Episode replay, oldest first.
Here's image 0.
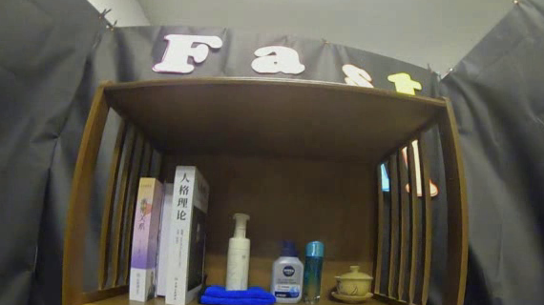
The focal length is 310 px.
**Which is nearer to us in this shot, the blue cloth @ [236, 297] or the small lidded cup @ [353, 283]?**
The blue cloth

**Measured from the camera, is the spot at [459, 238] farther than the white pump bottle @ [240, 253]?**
No

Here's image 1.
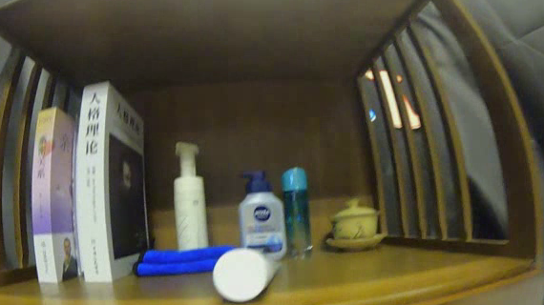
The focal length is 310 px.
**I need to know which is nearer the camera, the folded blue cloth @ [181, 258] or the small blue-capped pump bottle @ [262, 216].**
The folded blue cloth

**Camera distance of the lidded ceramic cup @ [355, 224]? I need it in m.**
0.430 metres

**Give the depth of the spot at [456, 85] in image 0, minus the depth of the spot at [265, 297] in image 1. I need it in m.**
1.306 metres

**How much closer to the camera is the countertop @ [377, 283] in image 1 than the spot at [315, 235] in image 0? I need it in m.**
0.489 metres

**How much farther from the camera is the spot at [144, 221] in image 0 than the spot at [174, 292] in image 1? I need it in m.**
0.252 metres

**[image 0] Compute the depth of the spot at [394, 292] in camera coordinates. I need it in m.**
0.542 metres

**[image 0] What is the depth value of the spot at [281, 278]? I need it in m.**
0.545 metres

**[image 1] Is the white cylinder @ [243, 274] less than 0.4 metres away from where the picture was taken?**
Yes

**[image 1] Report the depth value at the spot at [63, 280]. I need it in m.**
0.268 metres

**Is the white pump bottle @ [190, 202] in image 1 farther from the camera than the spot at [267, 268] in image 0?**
No

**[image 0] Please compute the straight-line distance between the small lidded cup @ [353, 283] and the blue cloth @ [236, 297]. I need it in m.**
0.240 metres

